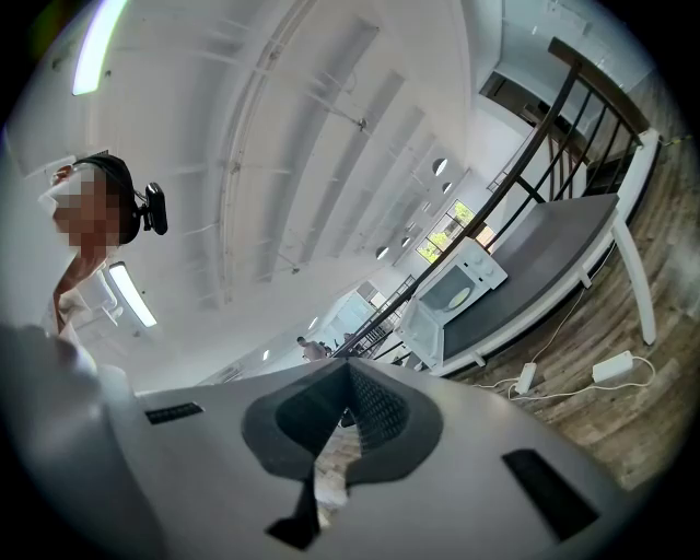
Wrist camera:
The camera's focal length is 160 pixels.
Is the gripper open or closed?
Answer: It looks partly open
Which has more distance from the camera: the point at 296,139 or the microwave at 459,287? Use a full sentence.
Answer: In this photo, of the microwave at 459,287 and the point at 296,139, the more distant one is the point at 296,139.
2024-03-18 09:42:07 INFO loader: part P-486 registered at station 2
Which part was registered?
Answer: The part registered was P-486.
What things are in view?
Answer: Microwave, table, railing, people, ceiling lights, cables, wood floor
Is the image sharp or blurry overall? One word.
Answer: Sharp
